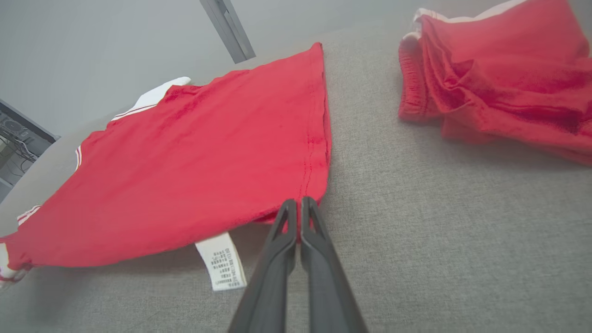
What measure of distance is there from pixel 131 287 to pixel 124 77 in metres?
0.808

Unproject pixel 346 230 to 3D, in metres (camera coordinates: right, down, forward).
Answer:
(0.040, 0.035, 0.176)

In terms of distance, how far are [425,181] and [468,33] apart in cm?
13.7

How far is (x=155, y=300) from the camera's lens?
196 mm

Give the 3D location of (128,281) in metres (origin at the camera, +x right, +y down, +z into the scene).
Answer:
(-0.159, 0.092, 0.214)

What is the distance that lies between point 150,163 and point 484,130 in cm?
33.1

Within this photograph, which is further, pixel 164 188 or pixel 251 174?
pixel 164 188

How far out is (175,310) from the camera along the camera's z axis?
186 millimetres

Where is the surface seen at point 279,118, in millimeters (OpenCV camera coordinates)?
(-17, -74, 253)

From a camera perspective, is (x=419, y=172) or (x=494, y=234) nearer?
(x=494, y=234)

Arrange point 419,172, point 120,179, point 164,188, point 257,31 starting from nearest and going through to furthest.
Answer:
1. point 419,172
2. point 164,188
3. point 120,179
4. point 257,31

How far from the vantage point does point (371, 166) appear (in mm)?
198

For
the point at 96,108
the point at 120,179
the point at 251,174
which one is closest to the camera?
the point at 251,174

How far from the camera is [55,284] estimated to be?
24.4 centimetres

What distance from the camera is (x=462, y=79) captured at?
0.522 feet

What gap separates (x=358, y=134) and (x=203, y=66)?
0.677 m

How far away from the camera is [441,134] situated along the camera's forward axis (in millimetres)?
187

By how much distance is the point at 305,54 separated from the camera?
32.9 centimetres

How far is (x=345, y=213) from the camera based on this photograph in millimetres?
182

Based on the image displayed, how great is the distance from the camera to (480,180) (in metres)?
0.164

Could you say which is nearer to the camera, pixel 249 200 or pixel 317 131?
pixel 249 200

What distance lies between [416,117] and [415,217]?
0.307 feet

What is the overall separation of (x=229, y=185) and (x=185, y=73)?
0.696 meters
